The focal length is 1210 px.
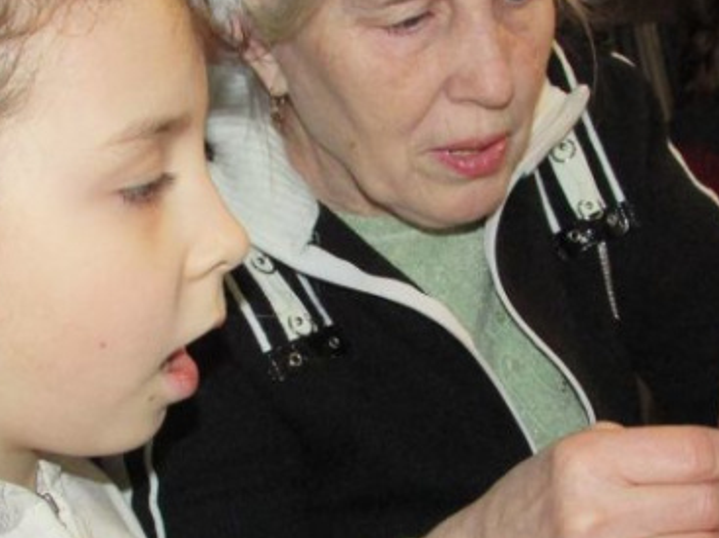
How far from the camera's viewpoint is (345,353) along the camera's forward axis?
43.5 inches

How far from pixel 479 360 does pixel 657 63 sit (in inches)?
90.7

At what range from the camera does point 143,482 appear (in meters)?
1.01

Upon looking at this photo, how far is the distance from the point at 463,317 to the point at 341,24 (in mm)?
322

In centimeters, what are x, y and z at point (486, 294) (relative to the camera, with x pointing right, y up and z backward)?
(13, -3, -123)

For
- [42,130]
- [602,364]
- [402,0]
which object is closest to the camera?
[42,130]

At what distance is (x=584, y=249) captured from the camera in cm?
124

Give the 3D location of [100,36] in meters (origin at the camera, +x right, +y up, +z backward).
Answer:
(-0.16, 0.14, -0.75)

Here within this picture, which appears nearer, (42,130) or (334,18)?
(42,130)

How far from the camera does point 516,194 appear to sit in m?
1.25

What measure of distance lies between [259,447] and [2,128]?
434 mm

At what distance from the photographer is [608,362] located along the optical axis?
49.1 inches

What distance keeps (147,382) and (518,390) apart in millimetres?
514

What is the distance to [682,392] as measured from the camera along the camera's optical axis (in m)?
1.32

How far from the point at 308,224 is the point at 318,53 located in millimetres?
152

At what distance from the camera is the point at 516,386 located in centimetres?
120

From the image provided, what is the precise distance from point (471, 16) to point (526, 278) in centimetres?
29

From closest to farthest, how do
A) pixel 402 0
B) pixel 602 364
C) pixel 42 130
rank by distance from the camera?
pixel 42 130
pixel 402 0
pixel 602 364

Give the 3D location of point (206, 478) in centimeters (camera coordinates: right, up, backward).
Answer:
(-13, -18, -103)

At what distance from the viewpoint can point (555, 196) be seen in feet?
4.07

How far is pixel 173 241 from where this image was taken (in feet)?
2.51

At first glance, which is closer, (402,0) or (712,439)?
(712,439)
